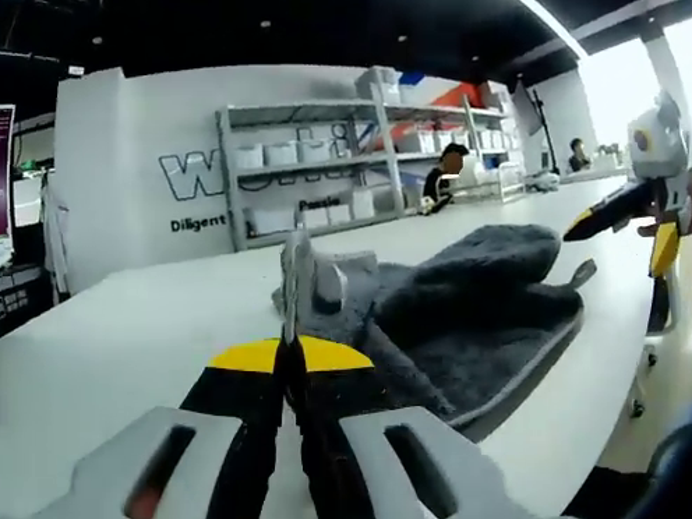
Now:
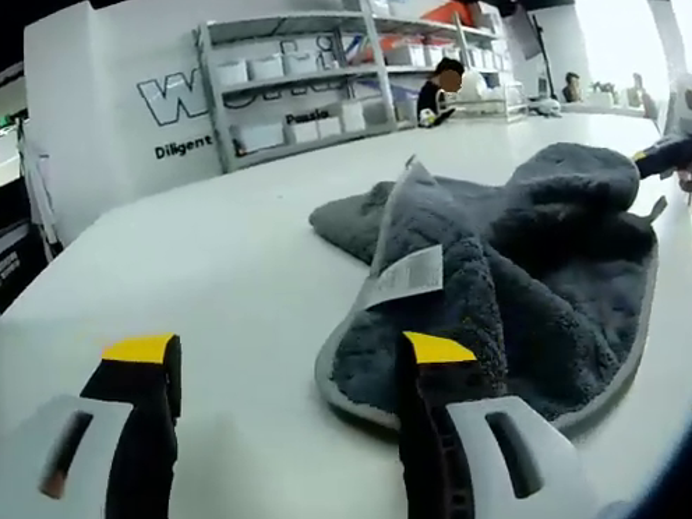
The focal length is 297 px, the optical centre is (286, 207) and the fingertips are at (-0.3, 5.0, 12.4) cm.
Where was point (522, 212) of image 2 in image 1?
[403, 292]
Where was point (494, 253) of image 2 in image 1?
[372, 326]
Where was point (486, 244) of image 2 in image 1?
[369, 319]
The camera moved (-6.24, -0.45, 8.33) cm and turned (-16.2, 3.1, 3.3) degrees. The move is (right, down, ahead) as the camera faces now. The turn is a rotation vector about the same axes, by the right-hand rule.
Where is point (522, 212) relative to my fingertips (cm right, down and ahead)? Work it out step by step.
Same point in image 1: (403, 292)
Lens distortion: too large to triangulate
Depth ≈ 13.7 cm
Right of the camera ≈ 14.2 cm
Down from the camera ≈ 0.3 cm
From the fingertips = (right, down, depth) - fingertips = (14.2, 0.3, 13.7) - (-0.3, 5.0, 12.4) = (14.5, -4.7, 1.3) cm
If I closed now, would that point be between the fingertips? no
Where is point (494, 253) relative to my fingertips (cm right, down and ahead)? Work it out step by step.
Same point in image 1: (372, 326)
Lens distortion: too large to triangulate
Depth ≈ 13.3 cm
Right of the camera ≈ 11.5 cm
Down from the camera ≈ 2.5 cm
From the fingertips = (right, down, depth) - fingertips = (11.5, 2.5, 13.3) - (-0.3, 5.0, 12.4) = (11.8, -2.5, 0.9) cm
If I closed now, would that point be between the fingertips? no
